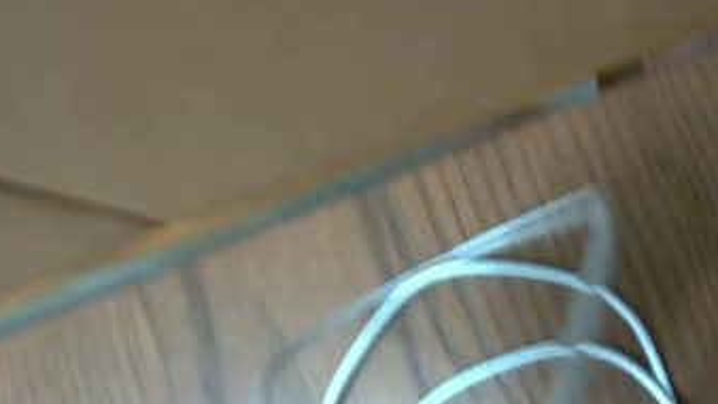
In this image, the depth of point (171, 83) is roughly 15.9 centimeters.
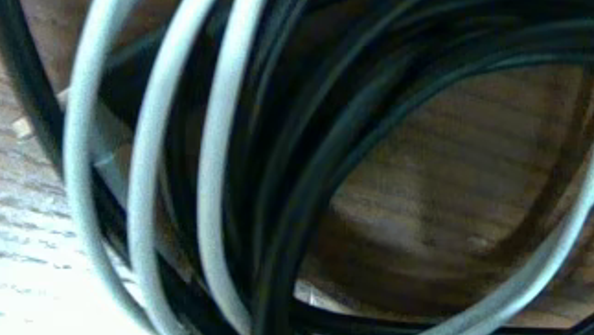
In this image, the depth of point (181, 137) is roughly 9.1 centimeters.
